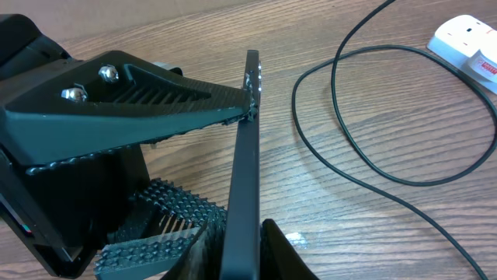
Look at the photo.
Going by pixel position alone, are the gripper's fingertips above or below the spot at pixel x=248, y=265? above
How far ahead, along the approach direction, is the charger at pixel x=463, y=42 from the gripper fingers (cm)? about 26.6cm
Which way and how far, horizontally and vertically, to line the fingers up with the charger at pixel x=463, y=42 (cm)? right by 27.1cm; up by 5.1cm
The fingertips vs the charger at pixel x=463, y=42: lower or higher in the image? lower
